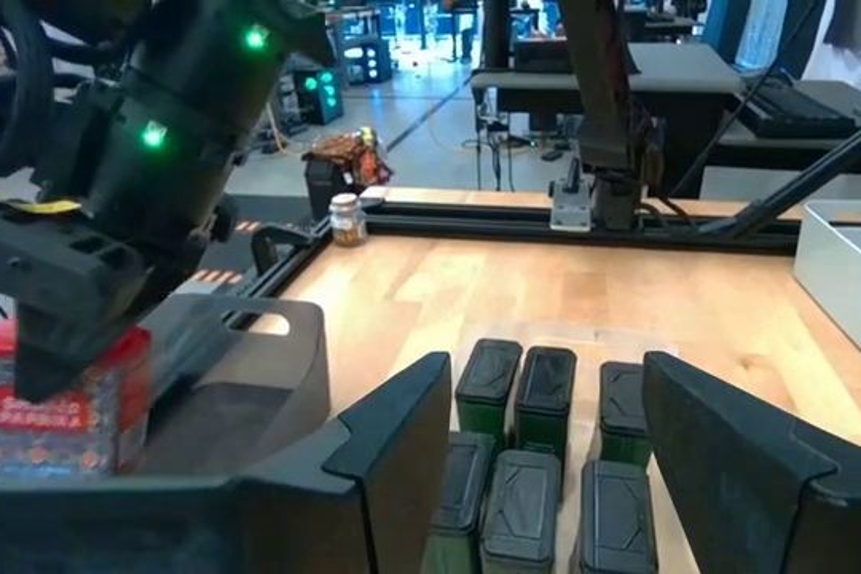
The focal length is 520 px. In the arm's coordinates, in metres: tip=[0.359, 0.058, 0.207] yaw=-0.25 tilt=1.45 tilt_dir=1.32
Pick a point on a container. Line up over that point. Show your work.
Container: at (64, 423)
Spot straight below the gripper: below the picture
Error right in the picture ≈ -0.218 m
Error up in the picture ≈ 0.101 m
Picture right, in the arm's axes = (cos(yaw), sin(yaw)) = (cos(-0.25), sin(-0.25)) = (0.969, -0.247)
Picture up, in the arm's axes = (-sin(yaw), cos(yaw)) = (0.247, 0.969)
Move = error right × picture right + error up × picture up = -0.218 × (0.969, -0.247) + 0.101 × (0.247, 0.969) = (-0.186, 0.152) m
Goal = tip + move = (0.359, 0.058) + (-0.186, 0.152) = (0.173, 0.210) m
Length of the move = √((-0.186)² + 0.152²) = 0.240 m
Lined up already (within 0.02 m)? 0.240 ≥ 0.02, so no
